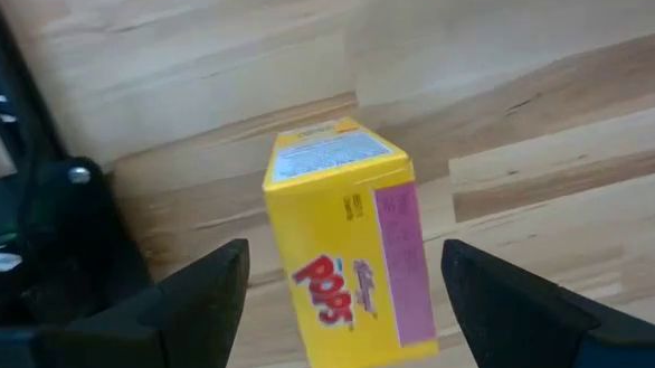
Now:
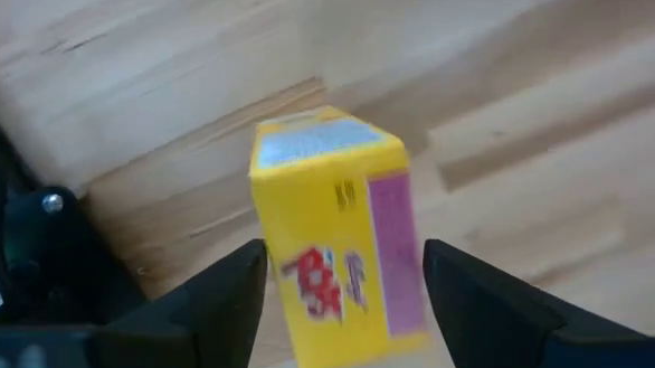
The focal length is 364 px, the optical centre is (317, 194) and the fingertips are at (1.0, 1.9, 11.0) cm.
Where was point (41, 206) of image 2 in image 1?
[68, 176]
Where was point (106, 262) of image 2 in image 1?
[119, 239]
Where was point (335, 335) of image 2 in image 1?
[347, 340]
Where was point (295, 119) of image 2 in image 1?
[315, 130]
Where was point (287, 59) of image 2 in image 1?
[326, 71]
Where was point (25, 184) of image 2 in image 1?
[56, 152]
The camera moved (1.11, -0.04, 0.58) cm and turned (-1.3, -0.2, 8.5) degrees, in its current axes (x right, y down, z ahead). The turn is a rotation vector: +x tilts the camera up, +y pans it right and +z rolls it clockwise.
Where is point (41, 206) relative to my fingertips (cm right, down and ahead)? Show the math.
Match in image 1: (68, 176)
Lens distortion: small
With the camera's turn undone = (68, 176) rotated by (1.3, 0.2, -8.5) degrees = (69, 205)
Disparity in x = 69 − 41 = 28 px
Pixels from centre = 69 − 317 = -248 px
Depth = (focal length × move right − pixels from centre × move ahead) ÷ disparity = (364 × 1.11 − (-248) × 0.58) ÷ 28 = (404.04 − (-143.84)) ÷ 28 = 547.88 ÷ 28 = 19.6 cm
Right of the camera ≈ -15.1 cm
Down from the camera ≈ 0.7 cm
From the fingertips = (right, down, depth) − fingertips = (-15.1, 0.7, 19.6) − (1.0, 1.9, 11.0) = (-16.1, -1.2, 8.6) cm
Between the fingers? no
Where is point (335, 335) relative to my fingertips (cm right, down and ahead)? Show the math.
Match in image 1: (347, 340)
Lens distortion: small
With the camera's turn undone = (347, 340) rotated by (1.3, 0.2, -8.5) degrees = (368, 325)
Disparity in x = 368 − 335 = 33 px
Pixels from centre = 368 − 317 = 51 px
Depth = (focal length × move right − pixels from centre × move ahead) ÷ disparity = (364 × 1.11 − 51 × 0.58) ÷ 33 = (404.04 − 29.58) ÷ 33 = 374.46 ÷ 33 = 11.3 cm
Right of the camera = (x − centre x) × depth ÷ focal length = (335 − 317) × 11.3 ÷ 364 = 0.6 cm
Down from the camera = (y − centre y) × depth ÷ focal length = (335 − 194) × 11.3 ÷ 364 = 4.4 cm
From the fingertips = (right, down, depth) − fingertips = (0.6, 4.4, 11.3) − (1.0, 1.9, 11.0) = (-0.4, 2.5, 0.3) cm
Between the fingers? no
